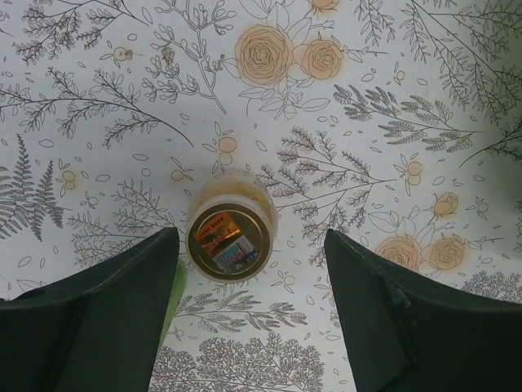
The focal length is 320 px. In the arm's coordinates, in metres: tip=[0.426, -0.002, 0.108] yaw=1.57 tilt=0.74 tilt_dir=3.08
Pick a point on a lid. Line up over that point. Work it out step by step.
Lid: pixel (229, 238)
Where the gripper would land: (251, 237)
Offset right in the image ≈ -0.010 m
Offset up in the image ≈ 0.001 m
Image right, in the arm's axes = (cos(yaw), sin(yaw)) = (cos(1.57), sin(1.57)) = (0.001, 1.000)
Image up, in the arm's axes = (-sin(yaw), cos(yaw)) = (-1.000, 0.001)
Move = offset right · image right + offset up · image up = -0.010 · (0.001, 1.000) + 0.001 · (-1.000, 0.001) = (-0.001, -0.010) m
New position = tip + move = (0.426, -0.002) + (-0.001, -0.010) = (0.425, -0.012) m
Length of the move = √((-0.001)² + (-0.010)²) = 0.010 m
Lined up already (within 0.02 m)? 0.010 < 0.02, so yes
